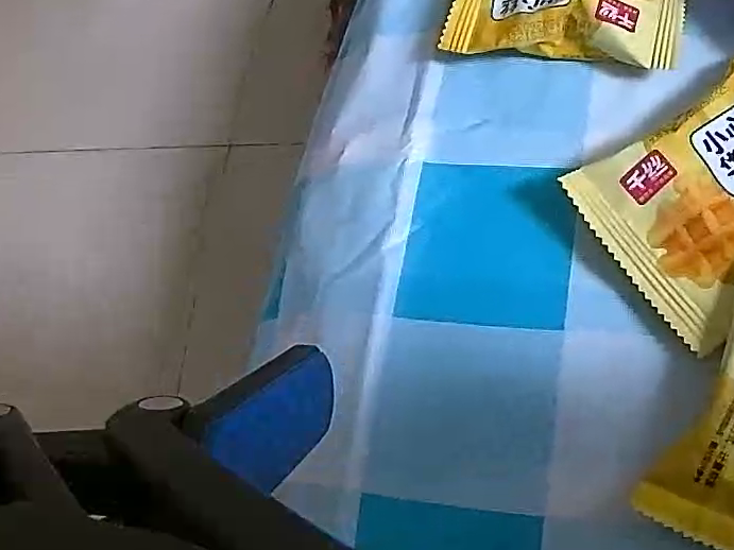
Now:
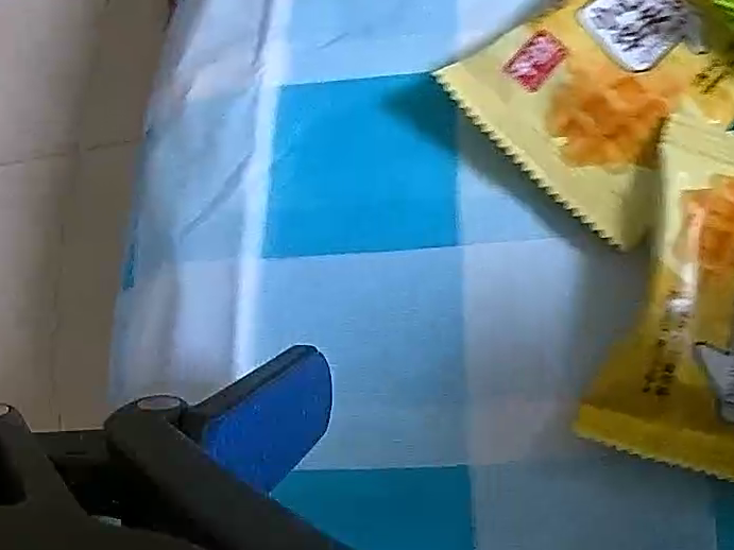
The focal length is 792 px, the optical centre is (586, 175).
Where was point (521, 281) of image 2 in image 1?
[608, 370]
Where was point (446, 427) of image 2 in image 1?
[525, 485]
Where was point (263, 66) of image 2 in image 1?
[410, 142]
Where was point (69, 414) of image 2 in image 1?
[197, 388]
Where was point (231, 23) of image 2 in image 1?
[384, 98]
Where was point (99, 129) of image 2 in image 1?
[254, 127]
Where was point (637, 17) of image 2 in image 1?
out of view
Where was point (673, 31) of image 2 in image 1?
out of view
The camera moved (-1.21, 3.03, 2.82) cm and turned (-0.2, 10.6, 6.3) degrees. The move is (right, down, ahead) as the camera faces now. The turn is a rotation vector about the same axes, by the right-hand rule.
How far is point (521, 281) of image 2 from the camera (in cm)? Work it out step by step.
In image 1: (608, 370)
Lens distortion: small
Without the rotation = (608, 370) rotated by (0.2, -10.6, -6.3) degrees = (482, 373)
Shift in y = 373 - 281 = 92 px
Pixels from centre = 373 - 175 = 198 px
Depth = (focal length * move down - pixels from centre * move ahead) / shift = (792 * 3.03 - 198 * 2.82) / 92 = (2399.76 - 558.36) / 92 = 1841.4 / 92 = 20.0 cm
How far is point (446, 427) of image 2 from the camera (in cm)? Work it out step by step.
In image 1: (525, 485)
Lens distortion: too large to triangulate
Estimated depth: about 17.7 cm
